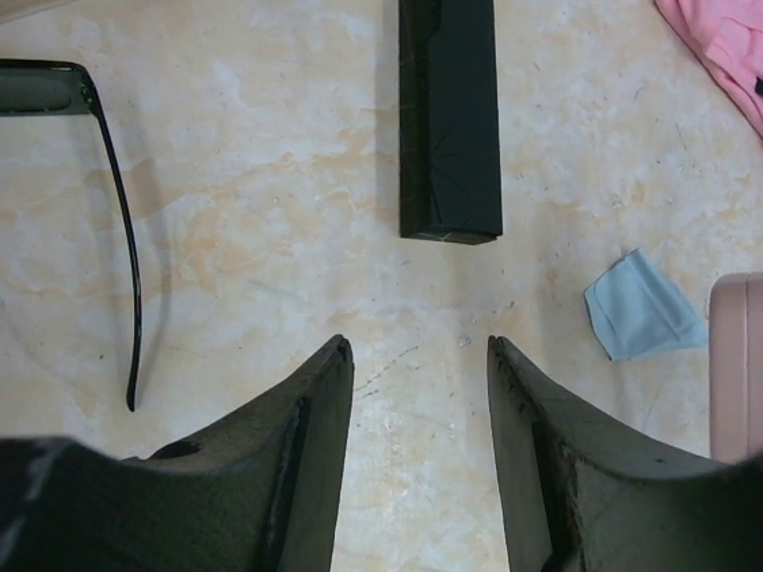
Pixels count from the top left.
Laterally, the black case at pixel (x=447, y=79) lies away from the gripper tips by 14 mm to the right.
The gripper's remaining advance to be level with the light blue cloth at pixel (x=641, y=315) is 154 mm.
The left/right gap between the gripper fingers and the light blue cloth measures 164 mm to the right.
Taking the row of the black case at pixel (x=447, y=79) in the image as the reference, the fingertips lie below it.
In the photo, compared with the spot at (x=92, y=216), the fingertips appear lower.
